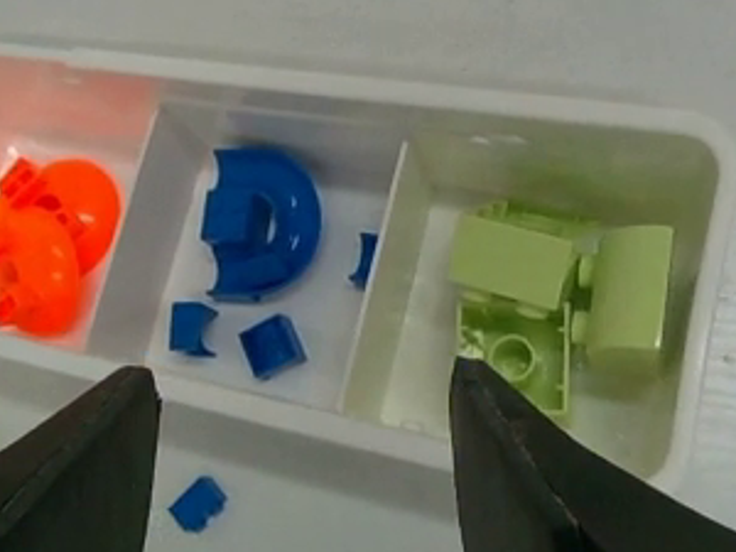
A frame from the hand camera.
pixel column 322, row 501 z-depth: 305 mm
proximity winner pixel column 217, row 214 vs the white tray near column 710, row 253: the white tray near column 710, row 253
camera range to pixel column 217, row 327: 325 mm
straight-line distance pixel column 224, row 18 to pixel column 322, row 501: 183 mm
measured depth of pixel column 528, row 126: 256 mm
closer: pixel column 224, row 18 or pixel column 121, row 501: pixel column 121, row 501
